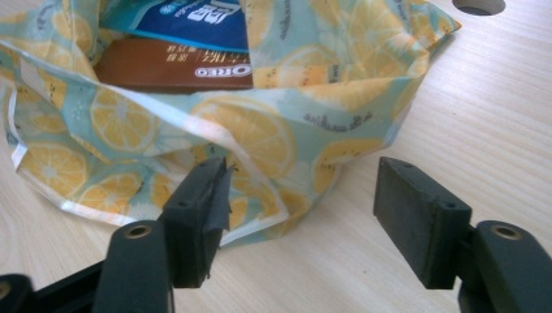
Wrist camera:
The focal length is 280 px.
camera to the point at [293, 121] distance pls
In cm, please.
13.5 centimeters
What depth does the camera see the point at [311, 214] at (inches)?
7.3 inches
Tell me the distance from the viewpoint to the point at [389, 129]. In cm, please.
14.4 centimeters
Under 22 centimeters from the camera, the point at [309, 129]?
yes
